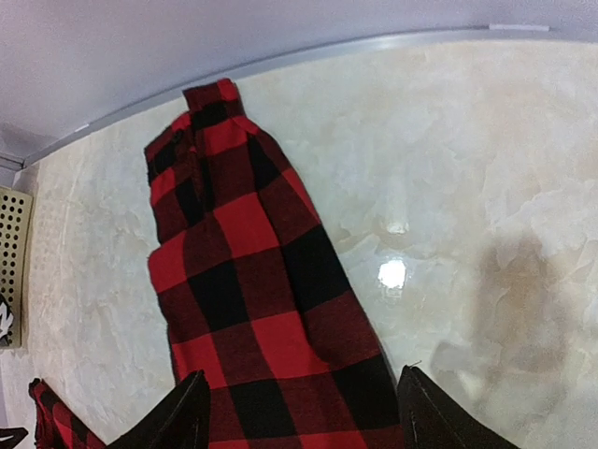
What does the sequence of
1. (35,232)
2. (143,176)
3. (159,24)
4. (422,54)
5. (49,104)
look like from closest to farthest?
(422,54) → (159,24) → (143,176) → (49,104) → (35,232)

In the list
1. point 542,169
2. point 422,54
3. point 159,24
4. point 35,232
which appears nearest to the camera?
point 542,169

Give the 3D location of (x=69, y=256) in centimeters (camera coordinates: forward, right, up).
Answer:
(30.2, -26.8, -3.9)

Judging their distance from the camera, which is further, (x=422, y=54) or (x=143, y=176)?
(x=143, y=176)

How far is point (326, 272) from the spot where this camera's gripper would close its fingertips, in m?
0.075

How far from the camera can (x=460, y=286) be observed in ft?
0.439

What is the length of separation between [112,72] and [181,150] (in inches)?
5.03

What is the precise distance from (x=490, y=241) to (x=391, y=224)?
0.050 metres

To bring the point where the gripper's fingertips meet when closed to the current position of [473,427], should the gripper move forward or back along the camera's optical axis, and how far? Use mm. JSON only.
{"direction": "back", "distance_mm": 38}

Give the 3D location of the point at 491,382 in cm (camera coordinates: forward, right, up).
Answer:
(11.8, 8.9, -7.4)

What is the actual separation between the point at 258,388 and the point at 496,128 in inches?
7.60

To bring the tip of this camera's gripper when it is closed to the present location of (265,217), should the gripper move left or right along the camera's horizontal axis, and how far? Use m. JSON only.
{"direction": "left", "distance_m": 0.021}

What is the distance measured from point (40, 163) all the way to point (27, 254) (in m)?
0.162

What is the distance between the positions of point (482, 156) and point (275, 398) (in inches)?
6.70

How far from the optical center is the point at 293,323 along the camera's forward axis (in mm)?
161

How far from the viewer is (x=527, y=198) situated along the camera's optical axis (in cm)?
12.5

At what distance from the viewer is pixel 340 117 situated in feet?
0.582

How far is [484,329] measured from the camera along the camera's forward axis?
12.5 cm

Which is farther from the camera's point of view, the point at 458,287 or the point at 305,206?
the point at 305,206

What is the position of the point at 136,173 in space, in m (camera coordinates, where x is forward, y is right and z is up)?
(0.258, -0.147, 0.045)

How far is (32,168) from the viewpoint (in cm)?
45.1

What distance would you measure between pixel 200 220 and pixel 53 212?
12.26 inches

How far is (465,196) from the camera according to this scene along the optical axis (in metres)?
0.139

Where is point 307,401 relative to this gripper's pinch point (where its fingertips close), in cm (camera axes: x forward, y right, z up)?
(5.9, 0.3, -4.2)

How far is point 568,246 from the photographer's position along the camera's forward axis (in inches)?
4.42

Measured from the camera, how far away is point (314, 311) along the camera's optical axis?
15.9cm

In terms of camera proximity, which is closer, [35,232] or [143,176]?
[143,176]
